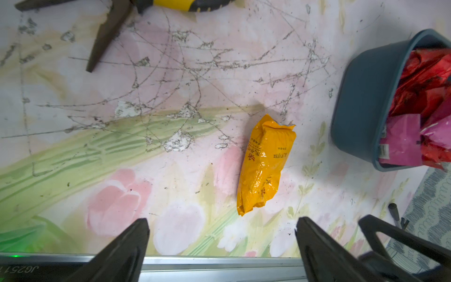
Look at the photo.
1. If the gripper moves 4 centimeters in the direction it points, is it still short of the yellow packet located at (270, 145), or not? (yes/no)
yes
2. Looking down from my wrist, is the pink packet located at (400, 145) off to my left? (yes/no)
no
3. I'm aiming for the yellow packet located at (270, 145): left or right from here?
The answer is right.
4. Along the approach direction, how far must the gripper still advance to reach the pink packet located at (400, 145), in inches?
Looks like 3.7 inches.
